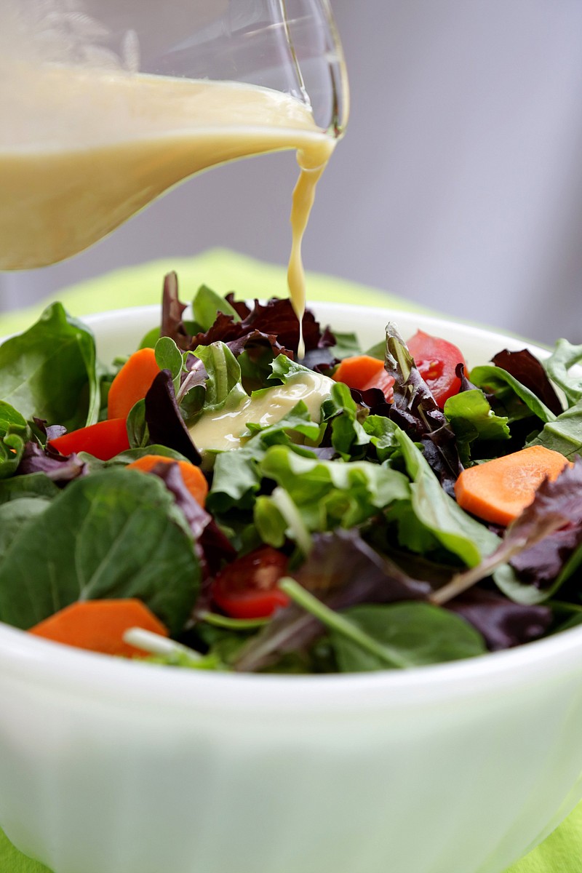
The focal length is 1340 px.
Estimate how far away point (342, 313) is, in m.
0.559
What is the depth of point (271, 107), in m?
0.413
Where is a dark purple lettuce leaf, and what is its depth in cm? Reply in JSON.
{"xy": [336, 589], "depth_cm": 32.9}
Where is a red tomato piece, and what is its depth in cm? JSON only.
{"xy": [95, 439], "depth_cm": 43.7}
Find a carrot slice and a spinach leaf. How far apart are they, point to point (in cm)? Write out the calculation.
Carrot slice: pixel (100, 626), depth ≈ 32.6 cm
Spinach leaf: pixel (506, 379), depth ≈ 47.1 cm
Gap in the image plane ≈ 13.9 cm
Depth gap = 47.1 - 32.6 = 14.5 cm
Straight-line distance = √(gap in the image plane² + depth gap²) = √(13.9² + 14.5²) = 20.1 cm
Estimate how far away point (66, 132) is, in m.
0.391
